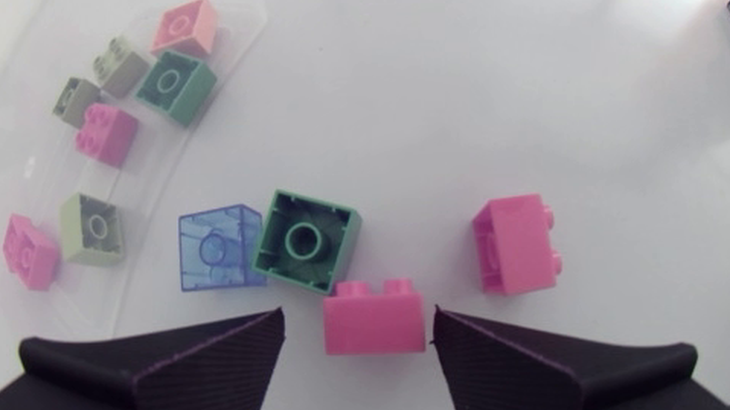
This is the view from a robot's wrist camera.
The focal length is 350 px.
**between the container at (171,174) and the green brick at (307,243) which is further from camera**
It's the container.

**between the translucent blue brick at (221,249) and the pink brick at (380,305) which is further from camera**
It's the translucent blue brick.

